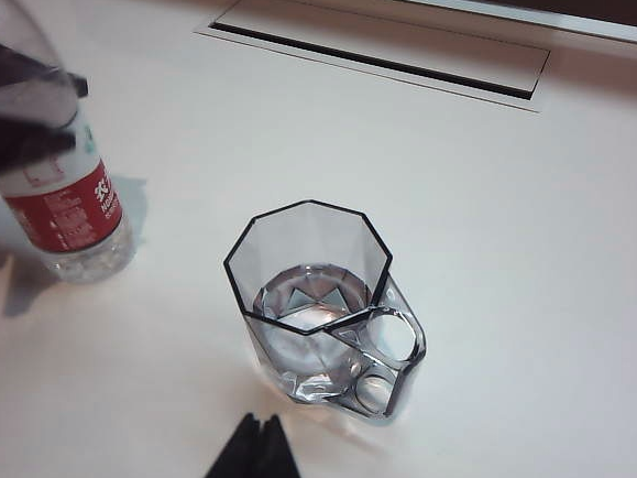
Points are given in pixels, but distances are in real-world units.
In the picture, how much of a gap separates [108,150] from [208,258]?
0.561 ft

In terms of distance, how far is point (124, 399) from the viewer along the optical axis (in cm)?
30.8

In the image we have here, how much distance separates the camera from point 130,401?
12.09 inches

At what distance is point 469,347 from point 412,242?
0.298 feet

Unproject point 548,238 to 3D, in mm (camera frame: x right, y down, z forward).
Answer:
(170, 0, 374)

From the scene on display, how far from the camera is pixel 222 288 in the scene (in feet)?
1.17

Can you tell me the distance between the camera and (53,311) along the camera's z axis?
35.2 centimetres

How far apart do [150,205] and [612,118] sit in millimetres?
415

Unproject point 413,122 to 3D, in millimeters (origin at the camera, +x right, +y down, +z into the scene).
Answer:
(88, -108, 469)

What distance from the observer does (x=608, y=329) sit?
0.33m

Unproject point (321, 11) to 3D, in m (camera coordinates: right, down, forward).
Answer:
(0.004, -0.274, 0.609)

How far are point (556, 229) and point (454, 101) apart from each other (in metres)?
0.17

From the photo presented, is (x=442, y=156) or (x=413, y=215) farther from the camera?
(x=442, y=156)

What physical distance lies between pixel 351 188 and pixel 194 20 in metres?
0.35

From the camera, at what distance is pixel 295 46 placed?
0.56 m

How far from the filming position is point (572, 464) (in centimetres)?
27.4

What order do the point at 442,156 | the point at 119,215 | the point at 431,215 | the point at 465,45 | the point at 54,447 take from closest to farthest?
the point at 54,447
the point at 119,215
the point at 431,215
the point at 442,156
the point at 465,45

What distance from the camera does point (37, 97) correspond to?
0.27m

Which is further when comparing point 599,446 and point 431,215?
point 431,215

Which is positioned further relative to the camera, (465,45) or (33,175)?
(465,45)

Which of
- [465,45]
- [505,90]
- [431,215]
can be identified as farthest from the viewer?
[465,45]

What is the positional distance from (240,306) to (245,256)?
0.121ft

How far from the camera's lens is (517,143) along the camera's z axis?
0.44 meters
